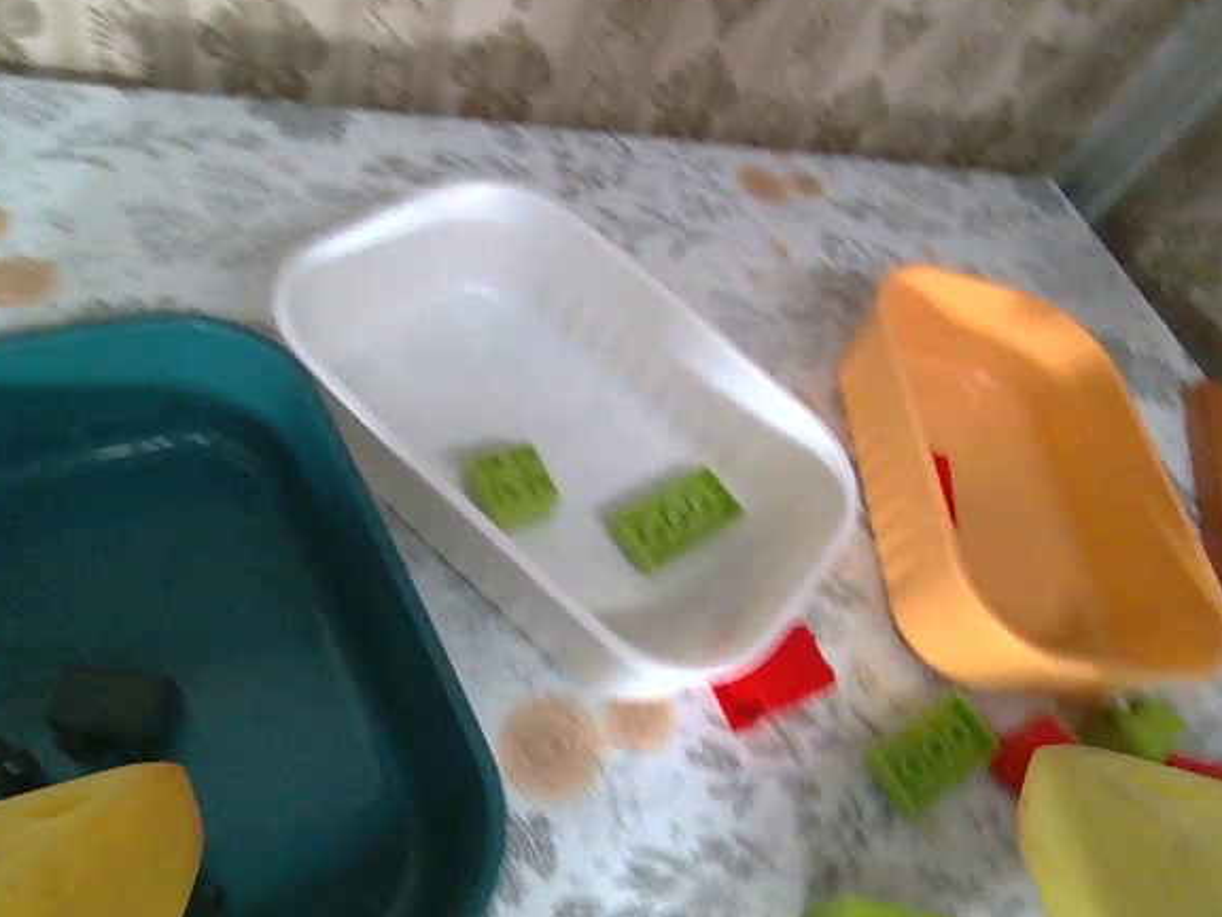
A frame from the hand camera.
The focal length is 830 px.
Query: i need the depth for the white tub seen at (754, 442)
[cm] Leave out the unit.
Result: 40.2
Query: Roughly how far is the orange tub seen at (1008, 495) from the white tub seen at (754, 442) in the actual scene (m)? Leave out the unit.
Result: 0.192
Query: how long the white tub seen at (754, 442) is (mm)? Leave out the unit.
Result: 247
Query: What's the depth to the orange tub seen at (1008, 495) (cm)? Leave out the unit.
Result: 48.9
